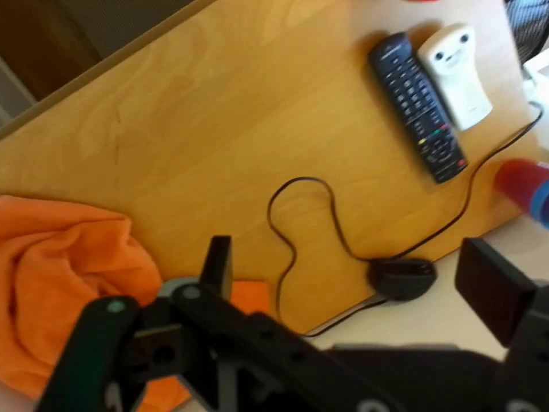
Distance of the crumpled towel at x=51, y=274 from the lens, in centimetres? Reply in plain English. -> 47.9cm from the camera.
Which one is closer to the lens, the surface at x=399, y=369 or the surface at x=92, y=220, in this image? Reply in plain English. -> The surface at x=399, y=369 sits closer.
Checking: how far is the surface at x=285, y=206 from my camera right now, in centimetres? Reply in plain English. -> That's 57.0cm.
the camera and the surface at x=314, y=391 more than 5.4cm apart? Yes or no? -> yes
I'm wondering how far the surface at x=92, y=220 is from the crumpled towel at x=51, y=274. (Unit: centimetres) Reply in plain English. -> I'd say 7.9cm.
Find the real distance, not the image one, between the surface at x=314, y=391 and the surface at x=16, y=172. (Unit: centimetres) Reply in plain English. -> Roughly 53.2cm in a straight line.
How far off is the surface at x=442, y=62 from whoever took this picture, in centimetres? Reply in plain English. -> Roughly 48.9cm from the viewpoint.
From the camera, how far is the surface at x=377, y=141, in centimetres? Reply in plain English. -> Roughly 55.3cm from the viewpoint.
